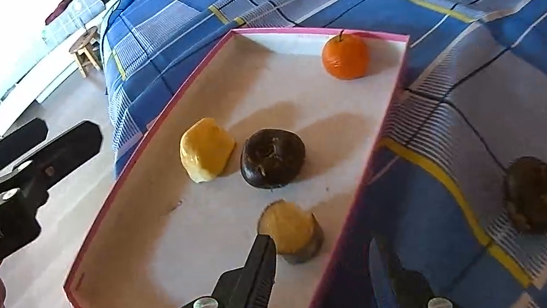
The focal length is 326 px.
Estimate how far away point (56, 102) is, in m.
1.679
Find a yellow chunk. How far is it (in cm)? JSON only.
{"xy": [205, 149], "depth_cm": 23.4}
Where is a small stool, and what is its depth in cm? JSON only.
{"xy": [85, 49], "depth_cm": 152.1}
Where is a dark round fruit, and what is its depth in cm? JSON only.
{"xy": [272, 158], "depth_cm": 21.4}
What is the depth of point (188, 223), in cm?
22.9
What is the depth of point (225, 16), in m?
0.392
